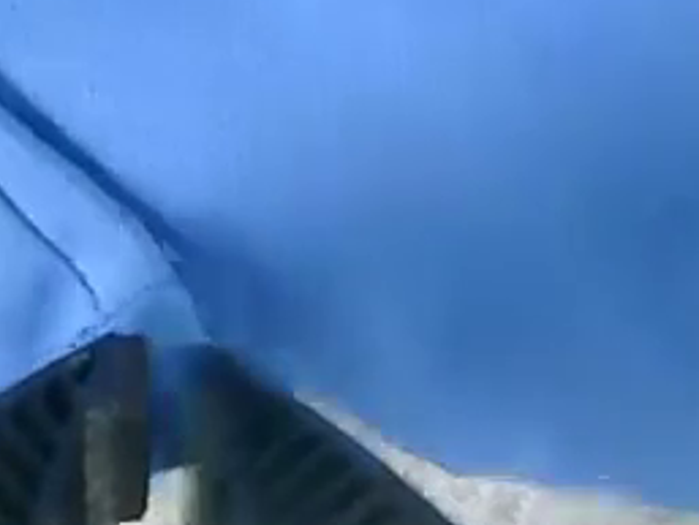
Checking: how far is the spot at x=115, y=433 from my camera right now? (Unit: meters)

approx. 0.121 m

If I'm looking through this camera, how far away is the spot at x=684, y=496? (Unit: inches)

approx. 6.7 in

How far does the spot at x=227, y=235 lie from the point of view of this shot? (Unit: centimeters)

approx. 14.9 cm

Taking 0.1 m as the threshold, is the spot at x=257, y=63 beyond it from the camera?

yes

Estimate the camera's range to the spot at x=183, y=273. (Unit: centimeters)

approx. 15.1 cm

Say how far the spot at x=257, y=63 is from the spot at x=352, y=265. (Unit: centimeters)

approx. 2.8 cm

